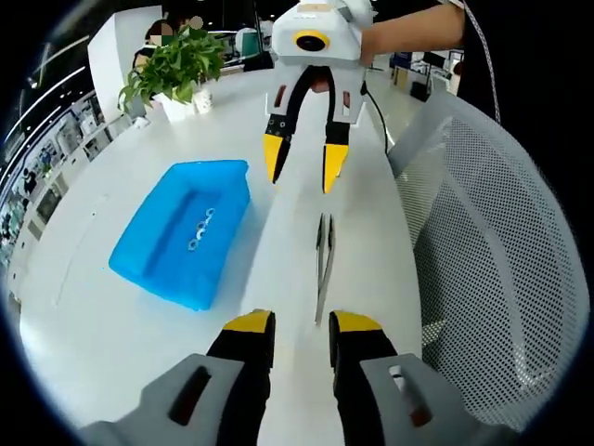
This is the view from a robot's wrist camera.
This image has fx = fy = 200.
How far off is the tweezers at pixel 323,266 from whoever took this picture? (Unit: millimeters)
approximately 187 mm
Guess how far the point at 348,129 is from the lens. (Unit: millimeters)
approximately 161 mm
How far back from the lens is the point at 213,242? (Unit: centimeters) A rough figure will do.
approximately 16 cm
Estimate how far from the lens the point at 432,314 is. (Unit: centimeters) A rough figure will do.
approximately 16 cm
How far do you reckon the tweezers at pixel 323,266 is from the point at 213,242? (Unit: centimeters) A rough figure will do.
approximately 11 cm
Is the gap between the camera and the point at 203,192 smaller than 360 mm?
yes
